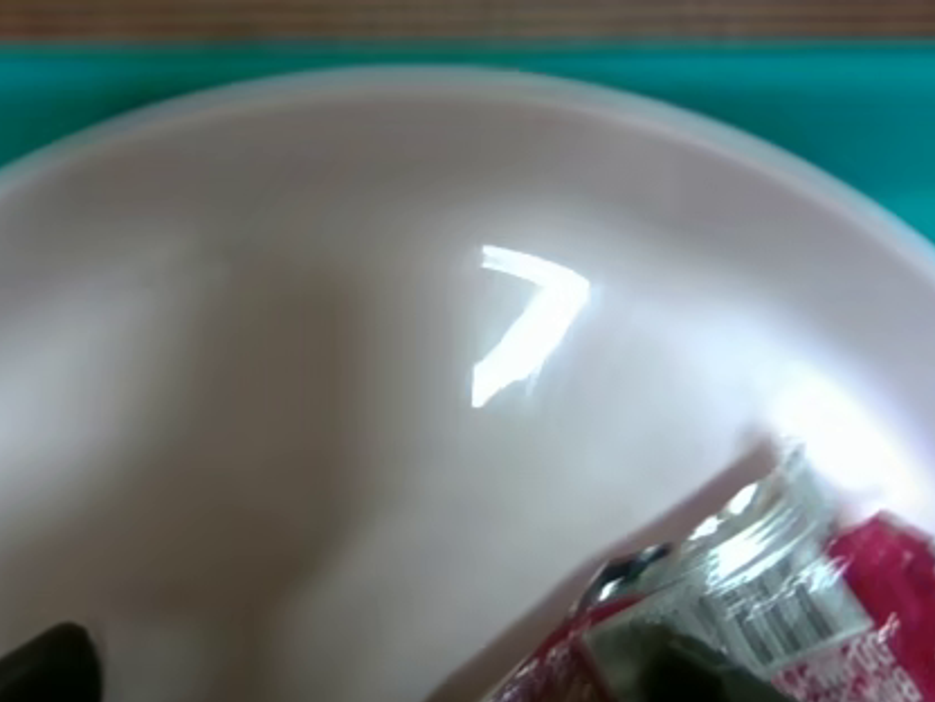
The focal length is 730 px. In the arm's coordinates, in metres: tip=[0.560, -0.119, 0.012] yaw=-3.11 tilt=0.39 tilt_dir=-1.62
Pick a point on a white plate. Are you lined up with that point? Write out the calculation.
White plate: pixel (162, 412)
Where the gripper would land: (369, 641)
Error right in the image ~ -0.029 m
Error up in the image ~ 0.033 m
Image right, in the arm's axes = (cos(yaw), sin(yaw)) = (cos(-3.11), sin(-3.11)) = (-1.000, -0.032)
Image up, in the arm's axes = (-sin(yaw), cos(yaw)) = (0.032, -1.000)
Move = error right * image right + error up * image up = -0.029 * (-1.000, -0.032) + 0.033 * (0.032, -1.000) = (0.030, -0.032) m
New position = tip + move = (0.560, -0.119) + (0.030, -0.032) = (0.590, -0.151) m
Length of the move = sqrt(0.030**2 + (-0.032)**2) = 0.044 m
Lined up (within 0.02 m)? 0.044 >= 0.02, so no
